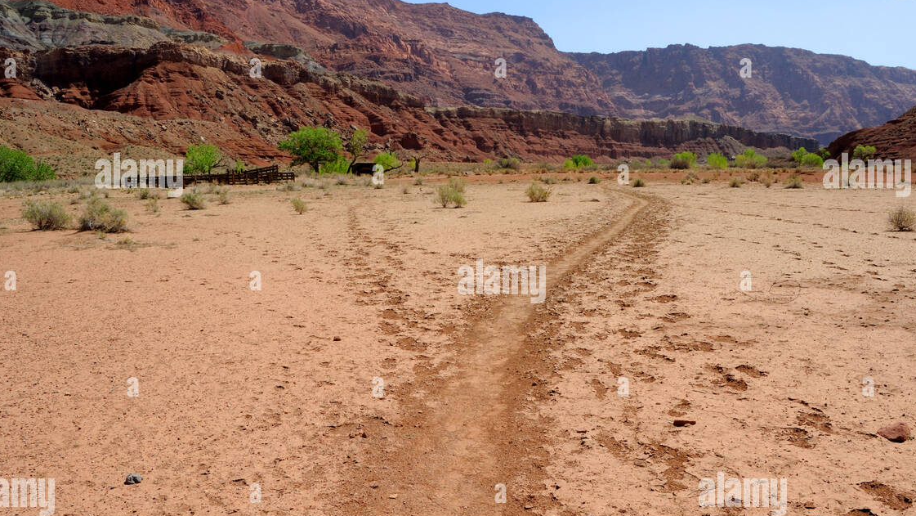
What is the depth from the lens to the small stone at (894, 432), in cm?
452.7
